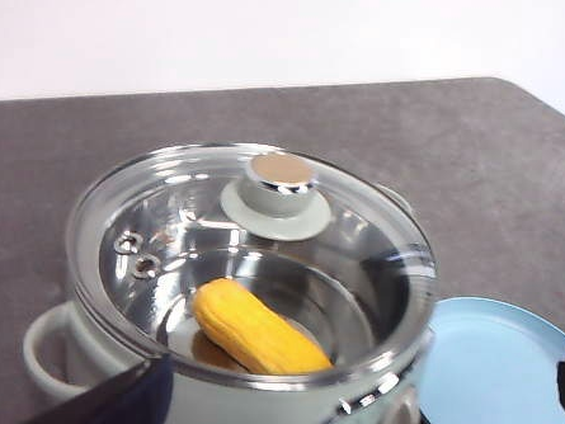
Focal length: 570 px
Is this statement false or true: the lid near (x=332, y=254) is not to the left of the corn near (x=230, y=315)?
True
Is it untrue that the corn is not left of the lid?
Yes
